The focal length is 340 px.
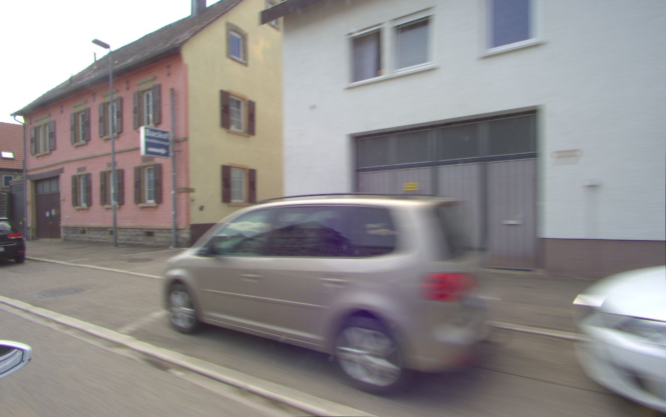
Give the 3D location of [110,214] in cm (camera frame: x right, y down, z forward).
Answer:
(-1050, 0, 1601)

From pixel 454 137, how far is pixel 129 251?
12.0 m

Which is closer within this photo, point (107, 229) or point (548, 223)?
point (548, 223)

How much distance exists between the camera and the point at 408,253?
8.79 ft

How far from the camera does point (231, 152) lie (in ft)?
49.0

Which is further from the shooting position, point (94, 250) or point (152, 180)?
point (152, 180)

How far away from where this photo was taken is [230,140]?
590 inches

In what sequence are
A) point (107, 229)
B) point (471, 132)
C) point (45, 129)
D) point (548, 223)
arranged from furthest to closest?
point (45, 129) → point (107, 229) → point (471, 132) → point (548, 223)

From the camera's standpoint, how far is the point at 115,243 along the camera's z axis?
14542 mm

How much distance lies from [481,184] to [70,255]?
13637 mm

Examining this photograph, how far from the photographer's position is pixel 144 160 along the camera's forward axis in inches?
573

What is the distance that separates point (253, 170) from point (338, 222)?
12.3 m

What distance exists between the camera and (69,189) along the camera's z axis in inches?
715

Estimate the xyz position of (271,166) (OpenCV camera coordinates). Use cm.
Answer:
(-311, -231, 1705)

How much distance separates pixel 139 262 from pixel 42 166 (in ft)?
49.2

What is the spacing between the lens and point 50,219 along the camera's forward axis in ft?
65.3

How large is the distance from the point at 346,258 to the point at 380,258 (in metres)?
0.42

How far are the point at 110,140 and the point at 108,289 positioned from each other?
1184 centimetres

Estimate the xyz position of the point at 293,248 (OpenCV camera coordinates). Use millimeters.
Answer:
(-425, 346, 3652)

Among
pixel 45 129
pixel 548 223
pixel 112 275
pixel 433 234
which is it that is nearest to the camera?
pixel 433 234

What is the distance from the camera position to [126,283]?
24.6 feet

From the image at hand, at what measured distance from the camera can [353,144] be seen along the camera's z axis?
9.44 metres
